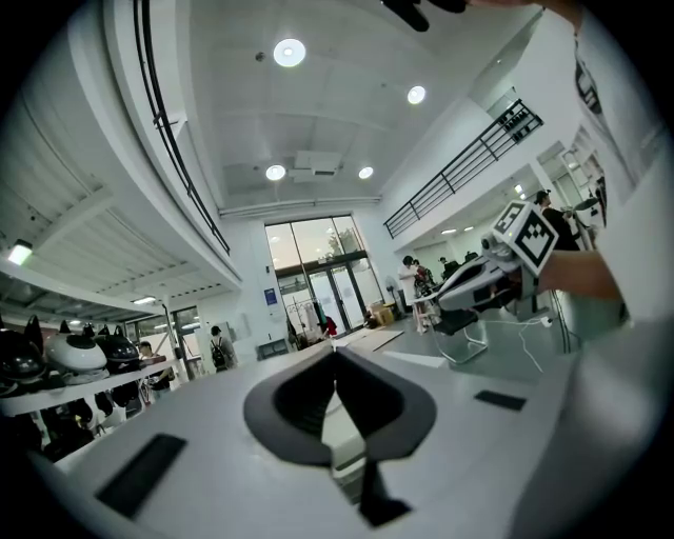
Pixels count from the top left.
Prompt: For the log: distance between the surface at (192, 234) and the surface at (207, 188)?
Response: approx 2.81 metres

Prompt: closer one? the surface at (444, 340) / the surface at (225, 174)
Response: The surface at (444, 340) is closest.

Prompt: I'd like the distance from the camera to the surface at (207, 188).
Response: Around 3.23 metres.

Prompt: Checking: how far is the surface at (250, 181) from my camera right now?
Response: Close to 4.42 metres.

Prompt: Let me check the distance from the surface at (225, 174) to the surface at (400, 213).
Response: The distance is about 6.23 metres.

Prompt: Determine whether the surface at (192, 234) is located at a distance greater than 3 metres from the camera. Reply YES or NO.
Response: NO

